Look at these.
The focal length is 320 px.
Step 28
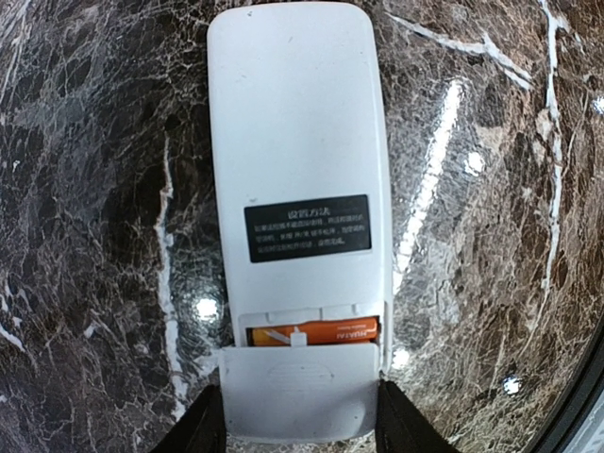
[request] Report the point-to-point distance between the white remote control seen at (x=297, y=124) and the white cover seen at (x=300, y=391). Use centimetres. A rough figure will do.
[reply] 8
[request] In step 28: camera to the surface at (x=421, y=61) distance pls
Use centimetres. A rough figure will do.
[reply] 11
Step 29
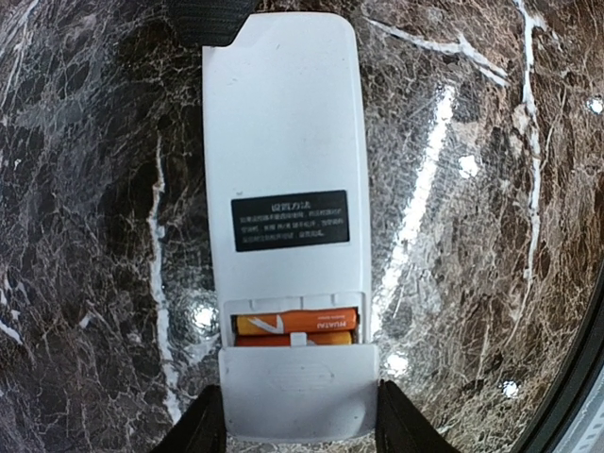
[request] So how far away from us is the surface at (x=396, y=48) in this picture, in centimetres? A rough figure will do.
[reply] 11
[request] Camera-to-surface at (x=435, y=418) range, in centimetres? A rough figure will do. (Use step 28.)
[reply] 13
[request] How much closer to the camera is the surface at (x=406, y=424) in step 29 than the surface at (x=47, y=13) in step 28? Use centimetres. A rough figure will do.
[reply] 3
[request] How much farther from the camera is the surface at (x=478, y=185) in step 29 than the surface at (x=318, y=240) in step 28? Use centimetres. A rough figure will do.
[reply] 3
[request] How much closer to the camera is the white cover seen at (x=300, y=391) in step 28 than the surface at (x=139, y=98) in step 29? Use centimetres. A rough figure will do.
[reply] 2
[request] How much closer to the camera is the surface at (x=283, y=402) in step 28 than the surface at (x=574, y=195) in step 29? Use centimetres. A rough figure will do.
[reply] 4
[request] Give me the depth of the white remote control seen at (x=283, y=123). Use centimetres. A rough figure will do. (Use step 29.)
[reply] 10
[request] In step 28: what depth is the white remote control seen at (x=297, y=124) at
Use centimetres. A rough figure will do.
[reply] 9
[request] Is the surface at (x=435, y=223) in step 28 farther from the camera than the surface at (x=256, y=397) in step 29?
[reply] Yes
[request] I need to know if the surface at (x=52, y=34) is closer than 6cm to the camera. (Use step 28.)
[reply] No
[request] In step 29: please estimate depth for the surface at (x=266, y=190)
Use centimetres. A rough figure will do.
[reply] 10
